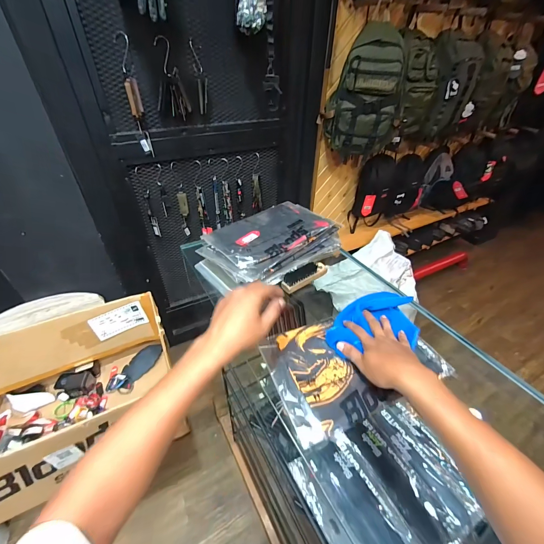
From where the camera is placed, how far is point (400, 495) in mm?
569

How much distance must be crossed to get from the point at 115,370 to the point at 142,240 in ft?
2.002

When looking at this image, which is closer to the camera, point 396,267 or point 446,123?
point 446,123

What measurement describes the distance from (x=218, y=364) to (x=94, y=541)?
0.208 m

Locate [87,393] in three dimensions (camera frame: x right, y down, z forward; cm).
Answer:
(-76.9, 50.4, 114.6)

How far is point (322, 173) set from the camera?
159.7 cm

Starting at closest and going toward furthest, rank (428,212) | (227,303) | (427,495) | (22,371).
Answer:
(227,303) < (427,495) < (22,371) < (428,212)

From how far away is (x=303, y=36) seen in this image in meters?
1.136

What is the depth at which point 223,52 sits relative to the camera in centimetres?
108.9

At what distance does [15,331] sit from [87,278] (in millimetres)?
327

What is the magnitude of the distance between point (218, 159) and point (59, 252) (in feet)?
2.482

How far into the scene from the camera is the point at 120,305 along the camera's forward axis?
1.204 m

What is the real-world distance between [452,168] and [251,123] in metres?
1.468

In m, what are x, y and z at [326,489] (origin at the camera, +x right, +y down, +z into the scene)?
(0.115, 0.464, 0.586)

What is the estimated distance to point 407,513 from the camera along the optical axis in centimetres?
54.4

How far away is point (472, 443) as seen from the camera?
0.320 metres

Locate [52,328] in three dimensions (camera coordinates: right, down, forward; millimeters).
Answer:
(-935, 242, 1172)

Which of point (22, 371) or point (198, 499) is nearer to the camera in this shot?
point (22, 371)

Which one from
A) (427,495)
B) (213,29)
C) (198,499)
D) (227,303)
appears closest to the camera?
(227,303)

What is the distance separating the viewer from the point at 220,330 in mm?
402

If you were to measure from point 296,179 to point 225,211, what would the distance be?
44.3cm

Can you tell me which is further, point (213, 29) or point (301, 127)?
point (301, 127)

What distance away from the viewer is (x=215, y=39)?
3.454 ft
